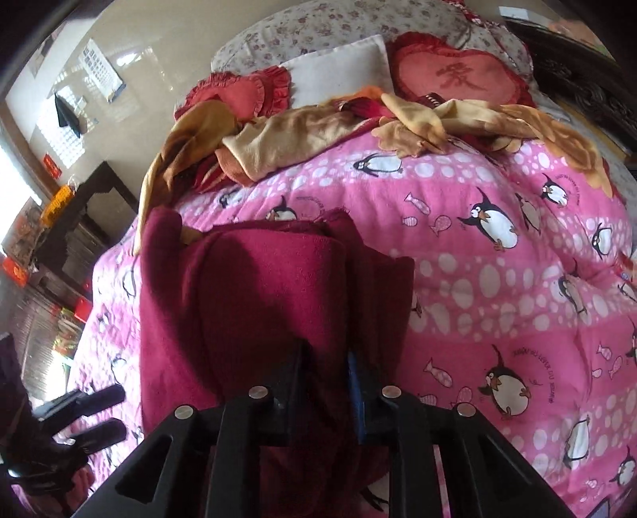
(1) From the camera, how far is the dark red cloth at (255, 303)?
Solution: 12.0 centimeters
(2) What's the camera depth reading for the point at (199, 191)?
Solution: 31.3 centimeters
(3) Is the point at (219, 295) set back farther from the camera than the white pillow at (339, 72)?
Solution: No
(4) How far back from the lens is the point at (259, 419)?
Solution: 6.9 centimeters
